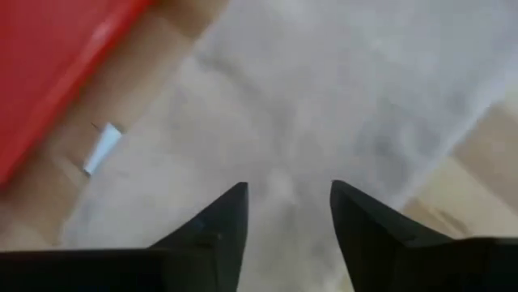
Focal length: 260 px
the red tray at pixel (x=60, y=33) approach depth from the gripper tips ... 5 cm.
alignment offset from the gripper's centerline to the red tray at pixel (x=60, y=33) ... Left: 12 cm, up: 6 cm.
